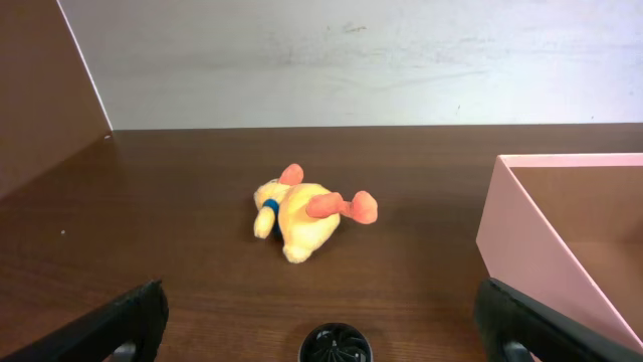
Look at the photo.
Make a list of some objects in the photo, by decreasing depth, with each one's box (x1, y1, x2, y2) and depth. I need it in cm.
pink box: [476, 154, 643, 353], 32.2 cm
yellow plush toy: [254, 164, 378, 263], 31.5 cm

